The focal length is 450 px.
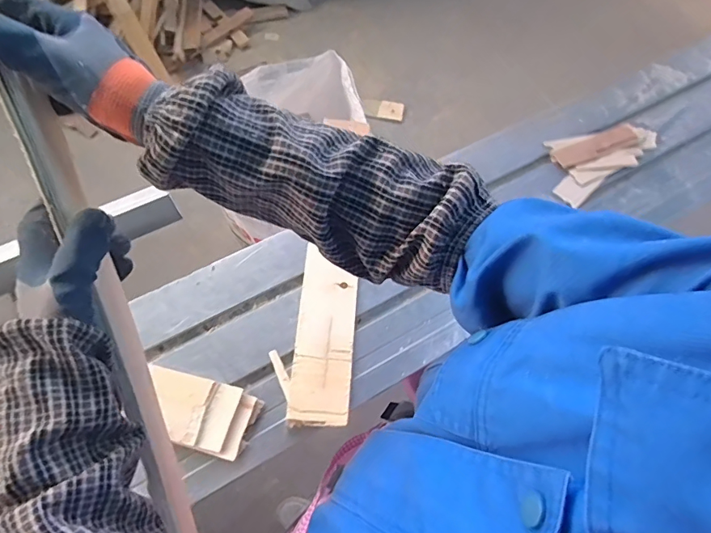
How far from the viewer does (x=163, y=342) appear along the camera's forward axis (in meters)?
0.692

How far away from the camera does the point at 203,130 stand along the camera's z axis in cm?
30.7

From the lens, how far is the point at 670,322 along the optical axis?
217 millimetres

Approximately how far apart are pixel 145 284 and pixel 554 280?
1.211 meters

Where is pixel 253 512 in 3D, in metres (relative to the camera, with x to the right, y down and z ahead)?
(-0.130, 0.316, 0.579)

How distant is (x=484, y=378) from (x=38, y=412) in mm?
283

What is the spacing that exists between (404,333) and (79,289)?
49.2 centimetres

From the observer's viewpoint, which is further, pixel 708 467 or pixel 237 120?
pixel 237 120

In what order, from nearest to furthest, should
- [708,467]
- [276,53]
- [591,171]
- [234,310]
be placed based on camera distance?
[708,467], [234,310], [591,171], [276,53]

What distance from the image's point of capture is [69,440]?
303 mm

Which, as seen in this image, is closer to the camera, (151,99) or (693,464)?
(693,464)

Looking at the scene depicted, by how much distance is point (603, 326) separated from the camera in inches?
9.21

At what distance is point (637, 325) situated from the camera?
8.87 inches

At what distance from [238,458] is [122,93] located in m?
0.492

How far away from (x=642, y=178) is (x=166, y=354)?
933 mm

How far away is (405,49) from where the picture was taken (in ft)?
6.213

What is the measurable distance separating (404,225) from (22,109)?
0.272 m

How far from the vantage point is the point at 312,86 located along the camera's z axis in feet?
3.424

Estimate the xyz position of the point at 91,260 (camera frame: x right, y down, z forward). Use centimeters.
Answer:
(-18.3, -0.4, 31.5)

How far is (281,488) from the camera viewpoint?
605 mm

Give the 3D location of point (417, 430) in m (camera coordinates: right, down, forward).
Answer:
(0.039, 0.103, 0.283)

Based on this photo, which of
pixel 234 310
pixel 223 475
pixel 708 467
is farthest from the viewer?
pixel 234 310
